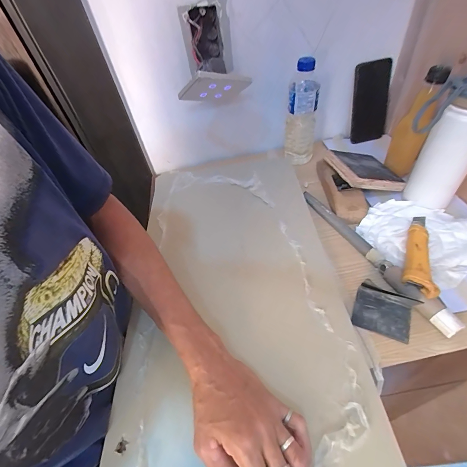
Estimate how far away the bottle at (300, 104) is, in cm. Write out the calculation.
Edges: (307, 56), (296, 164)
Real size ≈ 23.4 cm
Size in pixels = √((307 - 296)² + (164 - 56)²) = 109 px
Focal length ≈ 270 px
Distance from the camera = focal length × real size / size in pixels = 270 × 23.4 / 109 = 58.0 cm
